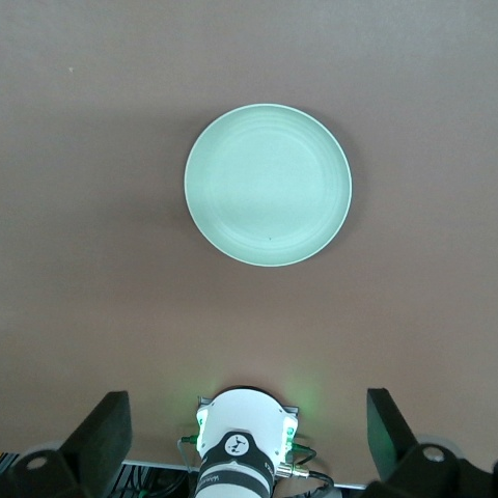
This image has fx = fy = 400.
| sideways alignment to the green plate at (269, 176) (mm) | 6 to the right |
| forward reach from the fingertips to the green plate (mm) | 400 |
